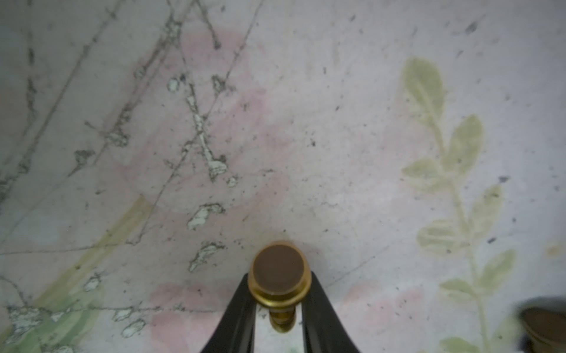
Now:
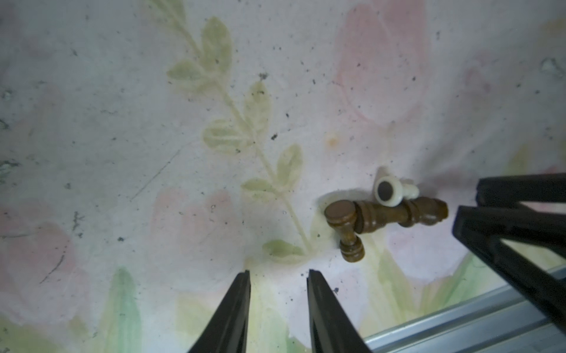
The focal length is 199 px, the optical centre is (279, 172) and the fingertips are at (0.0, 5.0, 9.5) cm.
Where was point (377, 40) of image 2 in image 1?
out of view
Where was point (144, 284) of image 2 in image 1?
out of view
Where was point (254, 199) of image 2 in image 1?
[448, 297]
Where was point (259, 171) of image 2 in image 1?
[463, 272]
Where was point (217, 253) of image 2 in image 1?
[392, 344]
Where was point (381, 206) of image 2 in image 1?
out of view
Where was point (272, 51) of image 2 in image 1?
[523, 154]
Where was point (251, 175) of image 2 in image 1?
[453, 275]
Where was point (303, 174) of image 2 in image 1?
[508, 278]
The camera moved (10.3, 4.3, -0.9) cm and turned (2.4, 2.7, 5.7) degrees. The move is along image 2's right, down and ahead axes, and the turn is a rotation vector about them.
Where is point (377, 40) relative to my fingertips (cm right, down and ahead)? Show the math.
Same point in image 1: out of view, so can't triangulate
Depth ≈ 10.2 cm
Right of the camera ≈ 5.1 cm
Down from the camera ≈ -6.4 cm
Offset = (right, down, depth) - fingertips = (5.1, -6.4, 10.2) - (0.0, 5.0, 9.5) = (5.1, -11.4, 0.7) cm
Would the fingertips close on that exact spot? no
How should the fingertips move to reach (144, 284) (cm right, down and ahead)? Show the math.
Same point in image 1: out of view, so can't triangulate
Depth ≈ 11.7 cm
Right of the camera ≈ -8.0 cm
Down from the camera ≈ 6.2 cm
Offset = (right, down, depth) - fingertips = (-8.0, 6.2, 11.7) - (0.0, 5.0, 9.5) = (-8.0, 1.2, 2.2) cm
Would the fingertips close on that exact spot? no
